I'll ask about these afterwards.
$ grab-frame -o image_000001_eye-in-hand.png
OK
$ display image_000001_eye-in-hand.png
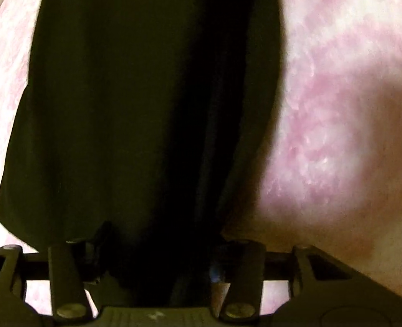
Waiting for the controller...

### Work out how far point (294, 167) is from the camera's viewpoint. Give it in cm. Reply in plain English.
That's 12.7 cm.

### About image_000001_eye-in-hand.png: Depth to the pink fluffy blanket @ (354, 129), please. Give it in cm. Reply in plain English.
Estimated at 11.1 cm.

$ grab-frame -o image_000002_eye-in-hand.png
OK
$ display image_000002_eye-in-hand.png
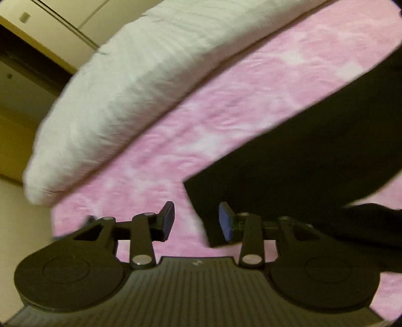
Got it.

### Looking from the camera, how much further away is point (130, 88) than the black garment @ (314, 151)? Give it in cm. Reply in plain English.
It's 13.2 cm farther away.

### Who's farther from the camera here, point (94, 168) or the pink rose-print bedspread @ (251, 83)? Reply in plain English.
Point (94, 168) lies farther out.

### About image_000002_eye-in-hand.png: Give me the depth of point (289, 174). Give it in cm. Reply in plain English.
I'd estimate 26.0 cm.

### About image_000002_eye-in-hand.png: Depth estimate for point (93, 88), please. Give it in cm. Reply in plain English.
It's 46.6 cm away.

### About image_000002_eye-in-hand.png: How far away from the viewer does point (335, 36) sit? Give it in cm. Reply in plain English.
Roughly 26.6 cm.

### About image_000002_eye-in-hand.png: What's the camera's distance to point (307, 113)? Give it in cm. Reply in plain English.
It's roughly 26.9 cm from the lens.

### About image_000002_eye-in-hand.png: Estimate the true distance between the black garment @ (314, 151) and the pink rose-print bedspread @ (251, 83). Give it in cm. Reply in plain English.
It's about 18.7 cm.

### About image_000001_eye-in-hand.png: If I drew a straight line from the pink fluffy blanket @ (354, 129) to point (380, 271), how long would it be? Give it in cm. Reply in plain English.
Around 6.1 cm.

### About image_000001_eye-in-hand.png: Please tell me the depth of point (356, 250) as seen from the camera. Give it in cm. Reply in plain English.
The camera is 10.6 cm from point (356, 250).

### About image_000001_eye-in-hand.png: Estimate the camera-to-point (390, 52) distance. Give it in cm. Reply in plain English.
About 10.1 cm from the camera.

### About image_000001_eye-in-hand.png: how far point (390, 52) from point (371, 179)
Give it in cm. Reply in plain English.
~5.7 cm

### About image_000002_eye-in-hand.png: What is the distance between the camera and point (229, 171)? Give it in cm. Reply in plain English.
Estimated at 31.1 cm.

